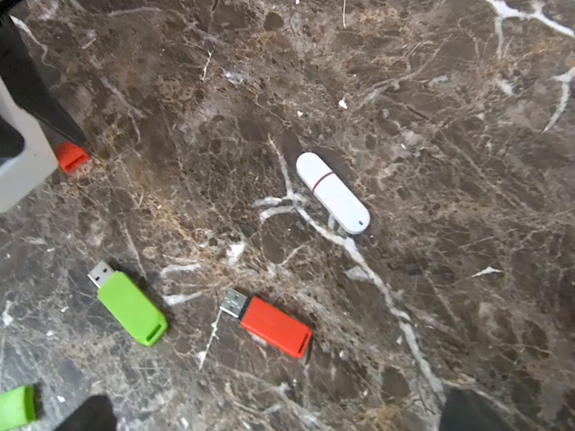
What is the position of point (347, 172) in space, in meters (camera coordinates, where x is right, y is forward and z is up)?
(0.039, 0.257, 0.027)

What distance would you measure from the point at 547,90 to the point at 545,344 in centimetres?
16.2

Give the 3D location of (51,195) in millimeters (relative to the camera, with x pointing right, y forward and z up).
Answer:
(-155, 253, 13)

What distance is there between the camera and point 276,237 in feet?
0.80

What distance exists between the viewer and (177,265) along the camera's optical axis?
240 millimetres

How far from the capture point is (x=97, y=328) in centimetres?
23.0

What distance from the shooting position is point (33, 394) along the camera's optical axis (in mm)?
220

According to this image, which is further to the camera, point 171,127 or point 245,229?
point 171,127

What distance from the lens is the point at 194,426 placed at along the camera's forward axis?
215mm

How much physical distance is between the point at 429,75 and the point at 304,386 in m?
0.21

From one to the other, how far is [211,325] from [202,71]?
0.549 feet

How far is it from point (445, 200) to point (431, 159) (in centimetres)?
2.7

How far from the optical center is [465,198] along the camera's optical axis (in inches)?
9.91

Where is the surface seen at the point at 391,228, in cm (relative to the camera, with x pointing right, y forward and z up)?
(6.5, 24.6, -0.7)

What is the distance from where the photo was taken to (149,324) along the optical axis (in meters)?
0.22

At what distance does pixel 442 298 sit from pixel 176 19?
265mm

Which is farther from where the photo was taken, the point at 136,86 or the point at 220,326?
the point at 136,86

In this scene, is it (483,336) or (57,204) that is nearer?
(483,336)

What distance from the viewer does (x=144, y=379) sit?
22.2 cm

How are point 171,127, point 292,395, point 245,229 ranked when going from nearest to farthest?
1. point 292,395
2. point 245,229
3. point 171,127

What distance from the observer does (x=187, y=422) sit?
21.6 centimetres

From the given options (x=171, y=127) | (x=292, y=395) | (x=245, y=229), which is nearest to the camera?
(x=292, y=395)

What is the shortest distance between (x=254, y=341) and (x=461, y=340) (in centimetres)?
11.8
